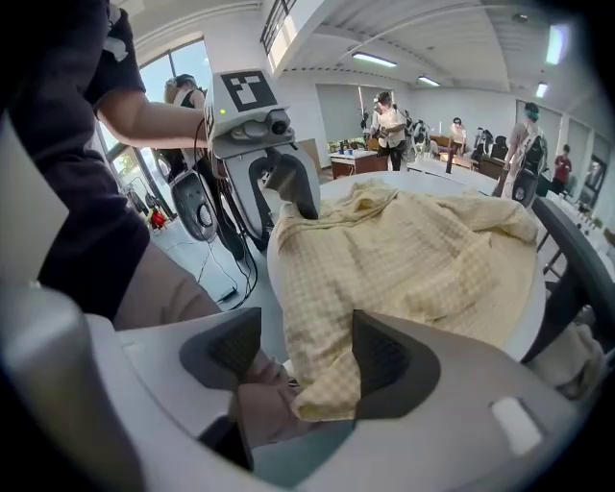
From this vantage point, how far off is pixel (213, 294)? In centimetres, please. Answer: 103.6 cm
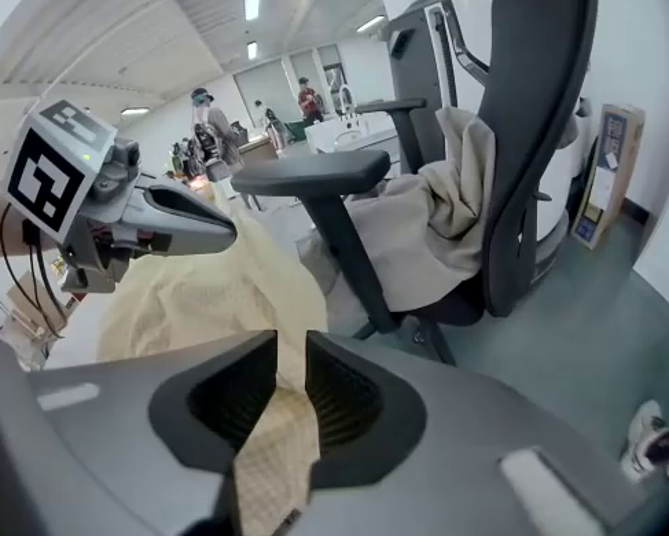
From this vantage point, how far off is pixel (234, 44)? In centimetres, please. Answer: 233.8 cm
